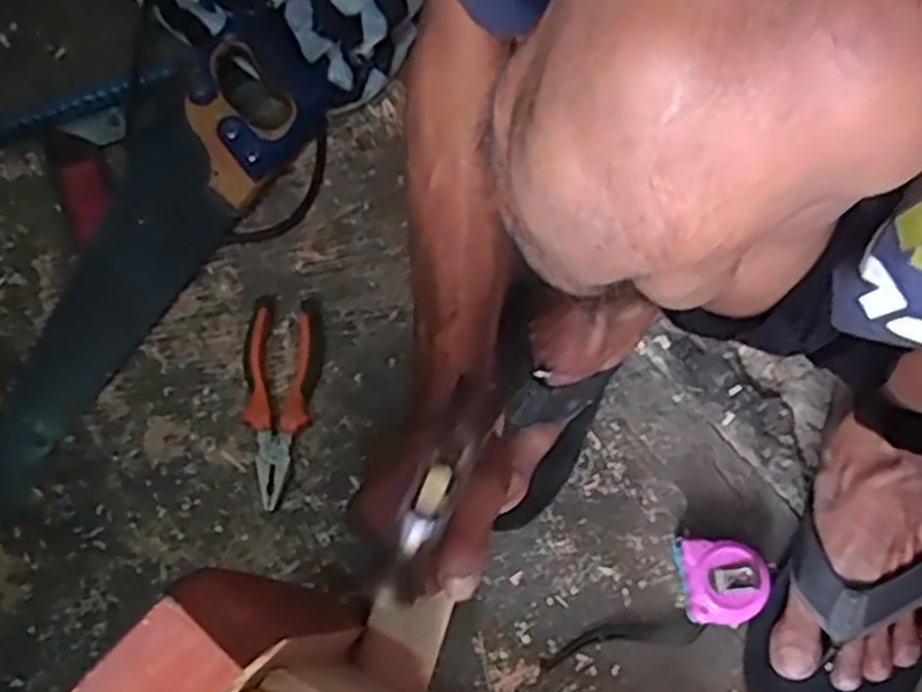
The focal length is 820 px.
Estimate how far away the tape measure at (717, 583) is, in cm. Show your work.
Edge pixels: (680, 583), (771, 583)
True size parallel to the image plane ~ 6.5 cm
Size in pixels = 771 - 680 = 91 px
Depth = focal length * true size / size in pixels = 820 * 6.5 / 91 = 58.6 cm
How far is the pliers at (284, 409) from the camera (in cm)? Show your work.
Edge pixels: (271, 298), (271, 513)
True size parallel to the image plane ~ 16.3 cm
Size in pixels = 513 - 298 = 215 px
Depth = focal length * true size / size in pixels = 820 * 16.3 / 215 = 62.2 cm
